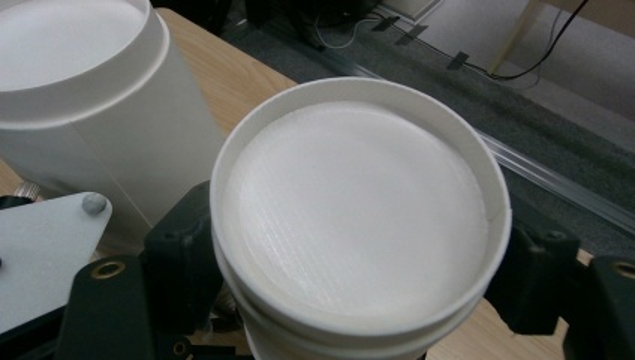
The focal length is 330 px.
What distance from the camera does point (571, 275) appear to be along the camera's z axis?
68mm

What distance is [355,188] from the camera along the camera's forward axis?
7.8 cm

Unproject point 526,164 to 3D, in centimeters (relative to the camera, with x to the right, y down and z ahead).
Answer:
(74.5, -5.4, 114.9)

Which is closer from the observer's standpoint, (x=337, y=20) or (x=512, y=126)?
(x=512, y=126)

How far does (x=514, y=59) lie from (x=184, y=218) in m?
1.687

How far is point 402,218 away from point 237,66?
427mm

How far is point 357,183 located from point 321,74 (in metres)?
1.353

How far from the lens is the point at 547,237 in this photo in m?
0.067

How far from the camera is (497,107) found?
1280 mm

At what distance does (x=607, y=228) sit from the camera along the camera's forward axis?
104.1 centimetres

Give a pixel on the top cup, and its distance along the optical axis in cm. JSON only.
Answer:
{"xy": [360, 218], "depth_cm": 7.4}

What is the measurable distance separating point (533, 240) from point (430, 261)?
0.87 inches

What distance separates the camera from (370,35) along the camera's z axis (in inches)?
58.56

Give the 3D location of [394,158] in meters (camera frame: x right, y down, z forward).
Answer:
(0.020, -0.005, 0.082)

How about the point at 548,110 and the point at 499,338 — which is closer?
the point at 499,338

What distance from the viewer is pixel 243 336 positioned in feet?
0.893

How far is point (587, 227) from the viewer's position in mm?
1041

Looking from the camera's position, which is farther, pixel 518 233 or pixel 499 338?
pixel 499 338
